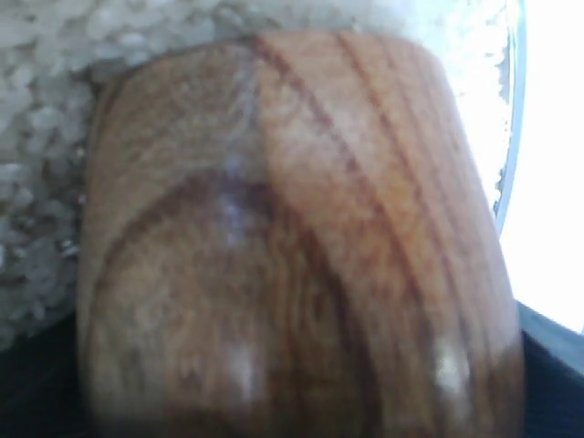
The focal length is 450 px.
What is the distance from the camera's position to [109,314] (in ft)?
0.22

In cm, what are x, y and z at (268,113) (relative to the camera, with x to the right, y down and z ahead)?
(-0.3, -1.3, 6.6)

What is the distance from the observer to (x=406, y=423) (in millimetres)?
62

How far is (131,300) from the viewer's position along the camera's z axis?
6.6 cm

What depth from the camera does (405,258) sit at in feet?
0.22

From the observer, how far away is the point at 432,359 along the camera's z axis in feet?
0.21

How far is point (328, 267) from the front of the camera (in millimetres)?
63

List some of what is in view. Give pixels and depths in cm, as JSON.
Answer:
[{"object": "wooden cup", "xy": [292, 247], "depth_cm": 6.3}]

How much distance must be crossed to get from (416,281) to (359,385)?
0.054 feet

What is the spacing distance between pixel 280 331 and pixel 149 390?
0.02m

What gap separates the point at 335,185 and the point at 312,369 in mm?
26

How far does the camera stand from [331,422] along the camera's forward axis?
0.06m

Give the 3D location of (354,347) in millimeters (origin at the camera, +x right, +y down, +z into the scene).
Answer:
(9, 20, 62)

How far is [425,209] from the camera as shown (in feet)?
0.23

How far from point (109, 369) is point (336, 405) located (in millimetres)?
34
